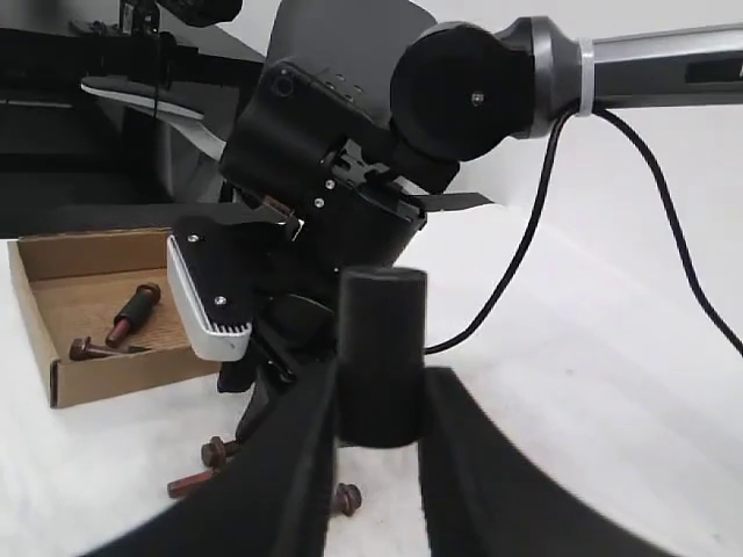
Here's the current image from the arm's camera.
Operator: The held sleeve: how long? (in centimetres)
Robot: ~3.5 centimeters
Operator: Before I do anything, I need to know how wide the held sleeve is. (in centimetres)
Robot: ~1.7 centimeters
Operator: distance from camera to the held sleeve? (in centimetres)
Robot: ~11.2 centimeters
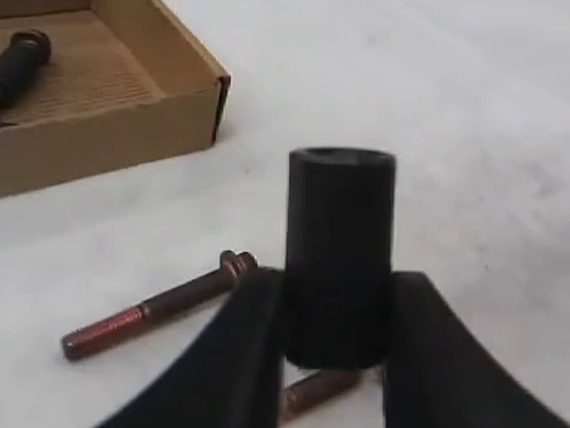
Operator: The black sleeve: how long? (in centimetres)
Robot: ~3.5 centimeters
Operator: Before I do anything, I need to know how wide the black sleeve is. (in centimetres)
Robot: ~1.7 centimeters
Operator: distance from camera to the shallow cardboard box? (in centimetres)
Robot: ~32.4 centimeters
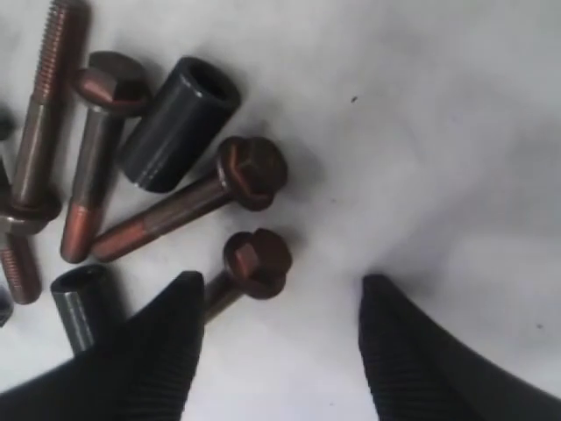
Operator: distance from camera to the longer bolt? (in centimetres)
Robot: ~11.9 centimeters
